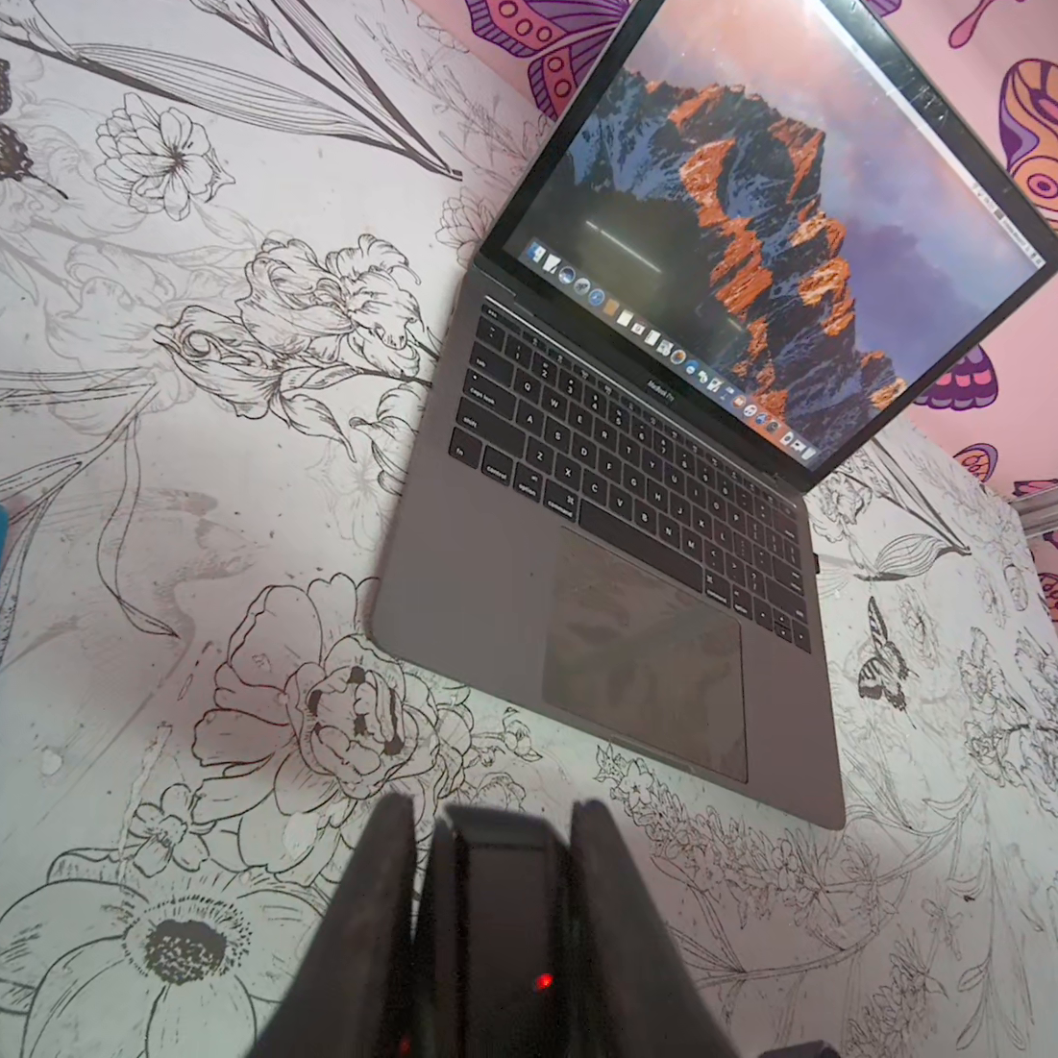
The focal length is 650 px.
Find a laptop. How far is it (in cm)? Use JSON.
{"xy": [766, 238], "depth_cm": 37.1}
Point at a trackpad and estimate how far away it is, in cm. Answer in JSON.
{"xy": [644, 652], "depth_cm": 33.2}
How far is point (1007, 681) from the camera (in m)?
0.58
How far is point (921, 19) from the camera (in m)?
0.45
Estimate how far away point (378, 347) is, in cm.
32.2
